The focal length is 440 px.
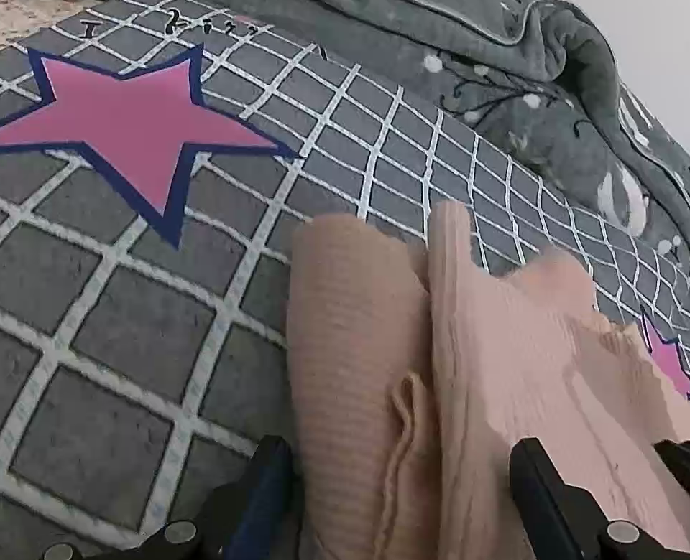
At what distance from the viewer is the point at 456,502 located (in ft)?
0.301

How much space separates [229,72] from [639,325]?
1.328 ft

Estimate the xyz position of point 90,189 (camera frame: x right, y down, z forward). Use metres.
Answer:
(-0.097, -0.036, 0.145)

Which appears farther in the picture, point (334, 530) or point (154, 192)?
point (154, 192)

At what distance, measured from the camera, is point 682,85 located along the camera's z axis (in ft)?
2.061

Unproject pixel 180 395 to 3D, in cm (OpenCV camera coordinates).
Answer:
(-4.5, 2.9, 11.0)

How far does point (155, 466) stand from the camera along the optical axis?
9.4 cm

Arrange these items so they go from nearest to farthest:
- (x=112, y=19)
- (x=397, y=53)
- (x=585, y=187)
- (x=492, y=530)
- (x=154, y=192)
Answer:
(x=492, y=530) < (x=154, y=192) < (x=112, y=19) < (x=397, y=53) < (x=585, y=187)

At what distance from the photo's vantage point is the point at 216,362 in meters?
0.123

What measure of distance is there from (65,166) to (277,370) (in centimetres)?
11.9

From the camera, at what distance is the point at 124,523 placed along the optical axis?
0.082 m

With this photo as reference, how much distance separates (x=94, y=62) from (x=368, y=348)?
24.6 centimetres

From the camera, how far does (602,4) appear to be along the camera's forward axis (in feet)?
1.996

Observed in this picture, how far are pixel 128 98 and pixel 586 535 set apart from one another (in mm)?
262

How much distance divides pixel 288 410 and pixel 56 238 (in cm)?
9.5

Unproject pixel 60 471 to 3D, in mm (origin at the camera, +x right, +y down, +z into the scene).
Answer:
(-70, 42, 82)

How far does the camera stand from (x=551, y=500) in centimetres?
7.6

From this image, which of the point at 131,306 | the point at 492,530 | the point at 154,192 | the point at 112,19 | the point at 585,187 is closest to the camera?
the point at 492,530

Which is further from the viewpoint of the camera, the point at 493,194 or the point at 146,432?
the point at 493,194

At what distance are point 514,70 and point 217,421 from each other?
0.448 meters

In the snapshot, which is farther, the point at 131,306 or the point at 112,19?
the point at 112,19

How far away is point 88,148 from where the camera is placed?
162mm

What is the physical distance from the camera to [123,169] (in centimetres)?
16.2
